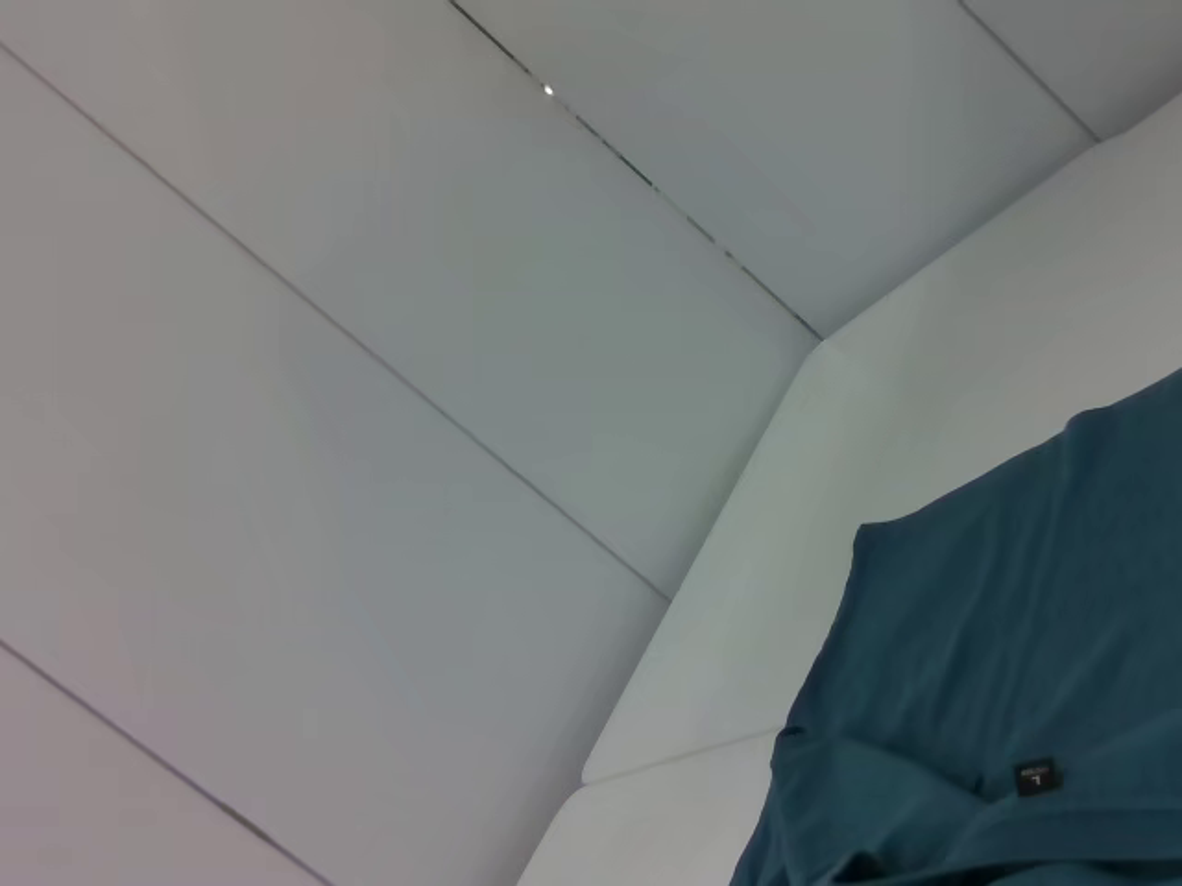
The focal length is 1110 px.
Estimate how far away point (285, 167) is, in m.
1.063
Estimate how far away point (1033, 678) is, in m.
0.526
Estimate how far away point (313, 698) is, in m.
0.918
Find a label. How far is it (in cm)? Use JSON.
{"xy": [1040, 778], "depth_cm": 45.2}
